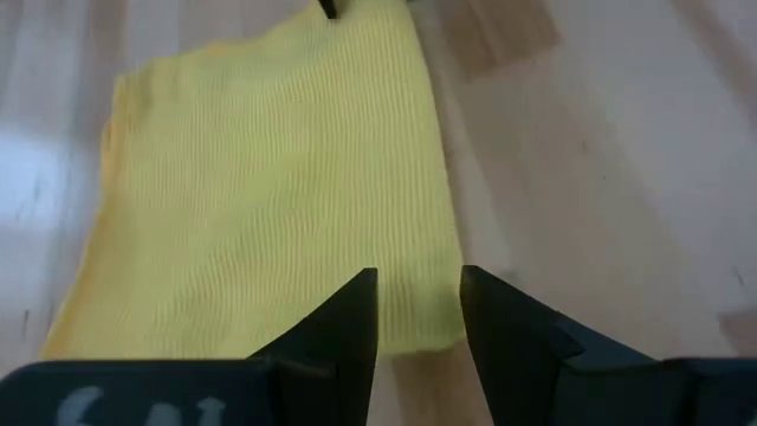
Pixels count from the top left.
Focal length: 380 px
- Shift the hand to face the yellow cloth at pixel <277, 189>: how much over and up or down? (in cm) Reply in plain English.
- The move is 5.0 cm to the left and 1.5 cm up.
- Robot, how far forward along the approach axis is the yellow cloth at pixel <277, 189> from your fingertips? (in cm) Reply in plain English.
- Still 4.5 cm.
